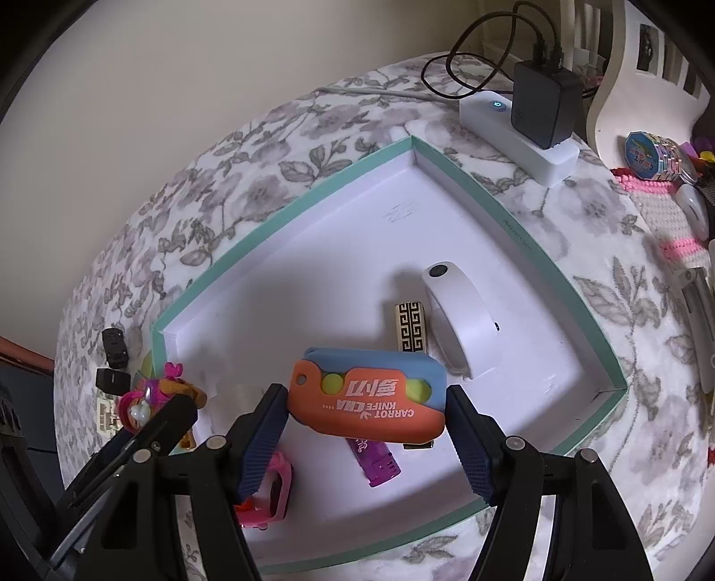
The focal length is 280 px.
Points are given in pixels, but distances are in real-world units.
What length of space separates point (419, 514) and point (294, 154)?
337mm

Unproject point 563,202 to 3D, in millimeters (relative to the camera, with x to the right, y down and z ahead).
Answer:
(158, -89, 161)

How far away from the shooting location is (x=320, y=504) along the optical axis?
148 millimetres

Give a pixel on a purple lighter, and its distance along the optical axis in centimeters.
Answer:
(377, 463), 13.9 centimeters

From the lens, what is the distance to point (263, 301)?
0.204m

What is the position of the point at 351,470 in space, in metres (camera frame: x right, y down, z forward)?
(-0.007, 0.096, 0.150)

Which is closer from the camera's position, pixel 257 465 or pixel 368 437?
pixel 257 465

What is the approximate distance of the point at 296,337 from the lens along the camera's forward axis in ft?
0.613

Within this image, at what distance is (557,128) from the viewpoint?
0.402 ft

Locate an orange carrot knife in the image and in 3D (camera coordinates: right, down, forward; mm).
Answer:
[367,397], at (2, 32, 104)

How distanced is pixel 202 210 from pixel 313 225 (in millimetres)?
181

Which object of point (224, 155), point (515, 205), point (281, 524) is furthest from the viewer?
point (224, 155)

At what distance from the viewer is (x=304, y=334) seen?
186mm

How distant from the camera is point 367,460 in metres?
0.140

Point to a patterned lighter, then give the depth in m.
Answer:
(411, 325), 0.145 m

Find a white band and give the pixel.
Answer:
(456, 313)

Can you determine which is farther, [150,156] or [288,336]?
[150,156]

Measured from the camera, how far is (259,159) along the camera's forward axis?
0.274 m

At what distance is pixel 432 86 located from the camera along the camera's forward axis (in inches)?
9.48

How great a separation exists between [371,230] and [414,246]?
0.035m

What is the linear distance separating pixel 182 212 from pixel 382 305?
318 millimetres
